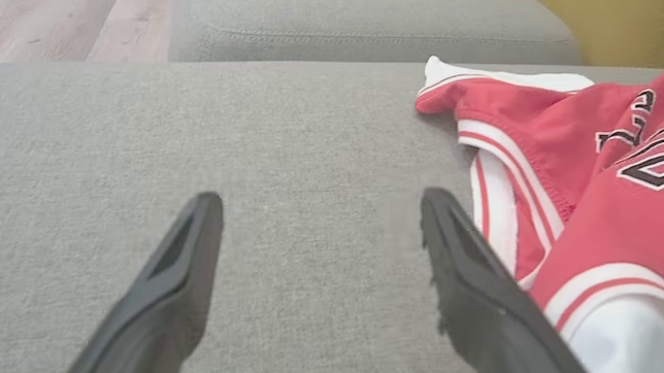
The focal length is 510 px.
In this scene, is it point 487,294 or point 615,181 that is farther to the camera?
point 615,181

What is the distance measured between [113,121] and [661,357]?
0.31 meters

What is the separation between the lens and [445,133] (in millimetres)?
337

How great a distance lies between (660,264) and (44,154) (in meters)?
0.31

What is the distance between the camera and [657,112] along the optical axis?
33.3 centimetres

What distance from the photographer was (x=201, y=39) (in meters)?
0.59

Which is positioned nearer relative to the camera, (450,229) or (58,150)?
(450,229)

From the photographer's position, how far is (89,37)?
4.263 feet

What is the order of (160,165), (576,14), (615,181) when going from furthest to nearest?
(576,14), (160,165), (615,181)

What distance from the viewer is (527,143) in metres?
0.29

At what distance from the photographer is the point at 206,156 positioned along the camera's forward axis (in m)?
0.30

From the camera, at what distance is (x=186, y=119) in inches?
13.02

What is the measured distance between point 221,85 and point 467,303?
336 mm

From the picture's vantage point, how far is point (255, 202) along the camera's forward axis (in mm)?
266

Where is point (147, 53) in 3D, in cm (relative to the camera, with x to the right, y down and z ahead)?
(-47.0, -34.2, 125.8)

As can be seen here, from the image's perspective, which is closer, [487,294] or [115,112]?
[487,294]

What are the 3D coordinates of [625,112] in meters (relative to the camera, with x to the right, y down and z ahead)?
(0.196, -0.050, 0.337)

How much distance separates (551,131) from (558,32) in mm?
471

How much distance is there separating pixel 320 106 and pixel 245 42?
267 millimetres

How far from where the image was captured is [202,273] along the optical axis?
0.290 ft

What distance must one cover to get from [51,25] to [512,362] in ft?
5.17

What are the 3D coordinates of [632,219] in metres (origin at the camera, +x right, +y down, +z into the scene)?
(0.128, 0.014, 0.216)

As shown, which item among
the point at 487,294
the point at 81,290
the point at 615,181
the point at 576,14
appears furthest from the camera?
the point at 576,14
